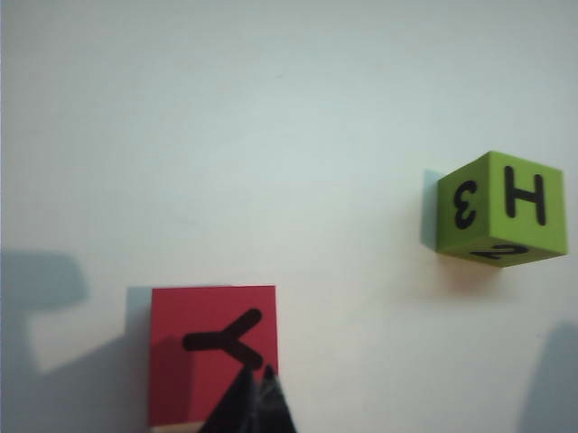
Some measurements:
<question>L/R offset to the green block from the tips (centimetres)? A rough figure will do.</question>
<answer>12 right</answer>
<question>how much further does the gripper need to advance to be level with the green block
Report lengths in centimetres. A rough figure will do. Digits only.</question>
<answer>13</answer>
